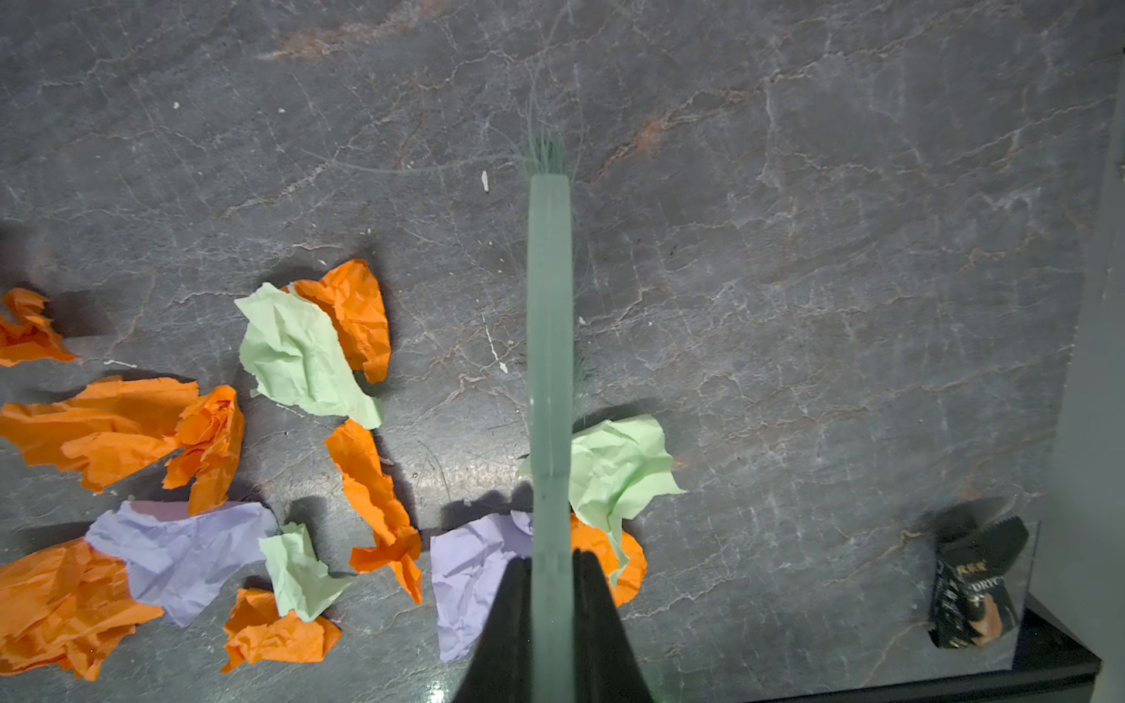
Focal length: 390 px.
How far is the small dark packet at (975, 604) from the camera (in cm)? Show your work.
Physical size ≈ 7.3 cm
Edges: (971, 646), (984, 527)
Apparent size = √((984 - 971)² + (646 - 527)²) = 120 px
Depth = focal length · physical size / apparent size = 390 · 7.3 / 120 = 23.7 cm
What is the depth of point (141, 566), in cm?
20.7
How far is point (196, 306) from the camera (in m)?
0.199
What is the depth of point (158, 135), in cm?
18.3
